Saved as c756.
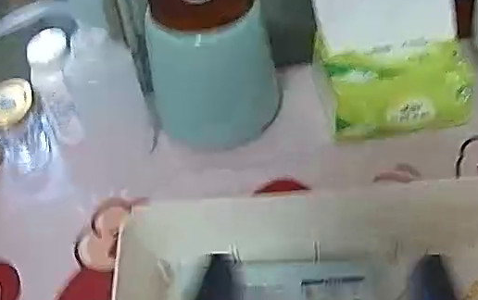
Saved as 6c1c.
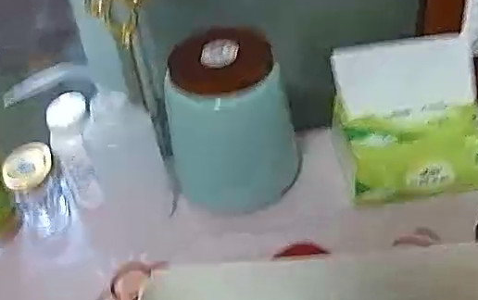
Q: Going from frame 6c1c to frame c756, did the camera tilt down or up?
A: down
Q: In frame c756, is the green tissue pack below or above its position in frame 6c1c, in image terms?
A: above
